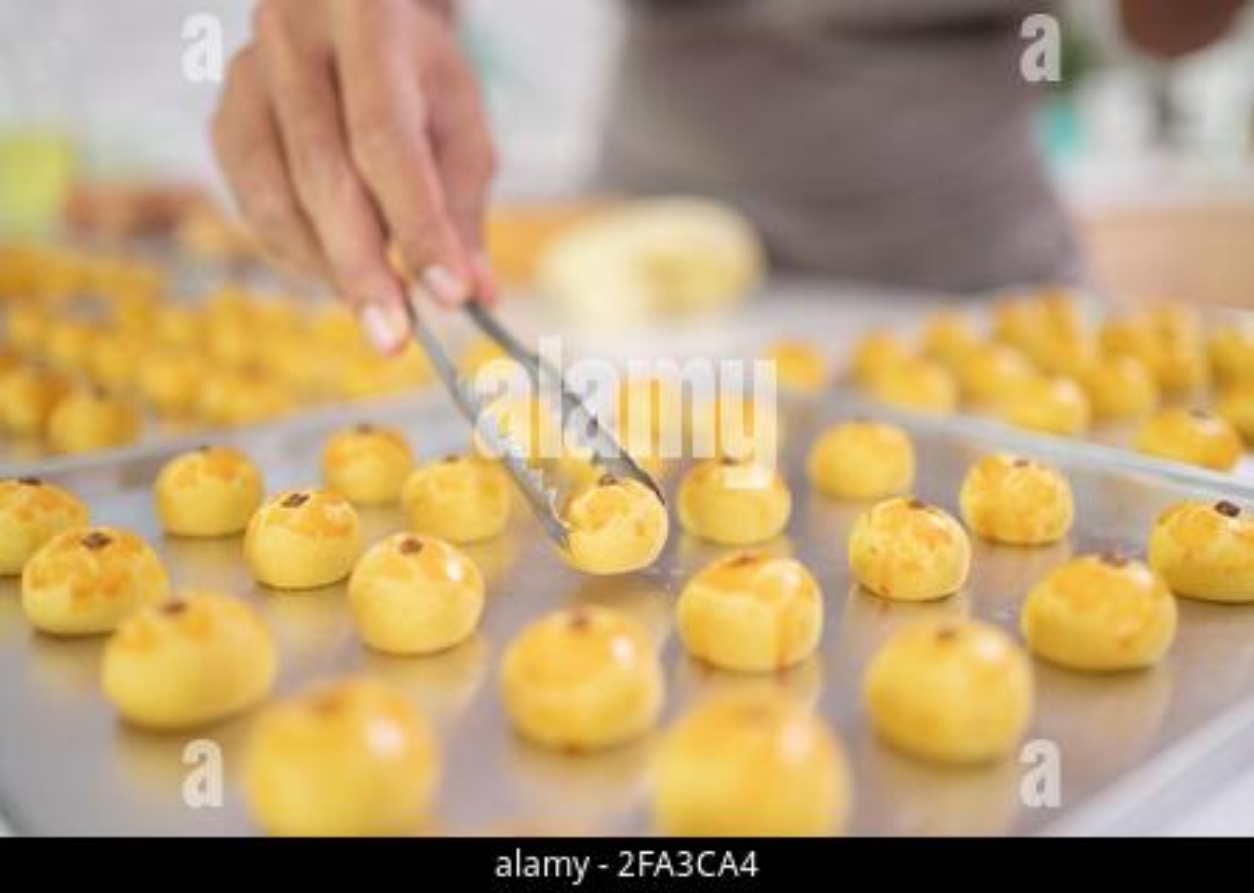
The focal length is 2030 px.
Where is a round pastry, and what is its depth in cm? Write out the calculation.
Location: (342, 763)
Edges: (244, 774), (437, 752)
Size in pixels = √((437 - 244)² + (774 - 752)²) = 194 px
True size ≈ 4.1 cm
Depth = focal length · true size / size in pixels = 2030 · 4.1 / 194 = 42.9 cm
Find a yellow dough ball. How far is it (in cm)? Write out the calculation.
Location: (752, 771)
Edges: (654, 771), (847, 771)
Size in pixels = 847 - 654 = 193 px
True size ≈ 4.1 cm
Depth = focal length · true size / size in pixels = 2030 · 4.1 / 193 = 43.1 cm
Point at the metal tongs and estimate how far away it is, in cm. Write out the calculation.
Location: (504, 442)
Edges: (409, 302), (663, 500)
Size in pixels = √((663 - 409)² + (500 - 302)²) = 322 px
True size ≈ 8.9 cm
Depth = focal length · true size / size in pixels = 2030 · 8.9 / 322 = 56.1 cm
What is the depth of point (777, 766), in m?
0.43
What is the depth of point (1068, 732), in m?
0.47
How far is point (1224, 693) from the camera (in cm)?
49.0
